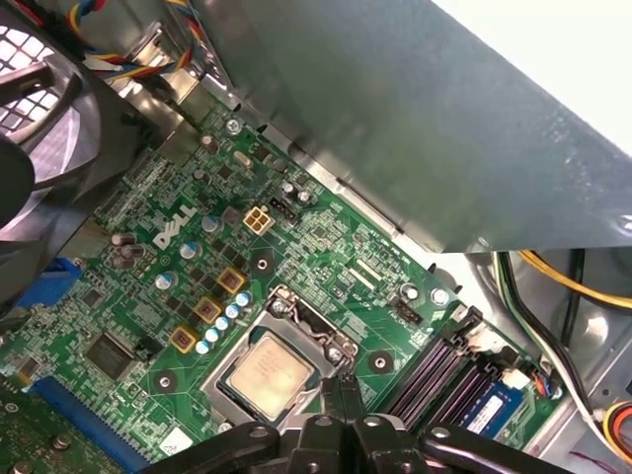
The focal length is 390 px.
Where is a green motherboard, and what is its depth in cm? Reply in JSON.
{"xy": [222, 221], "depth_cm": 19.5}
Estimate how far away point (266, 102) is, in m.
0.175
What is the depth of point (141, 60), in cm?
16.0
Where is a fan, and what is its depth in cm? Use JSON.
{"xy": [64, 155], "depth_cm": 14.0}
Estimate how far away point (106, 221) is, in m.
0.195
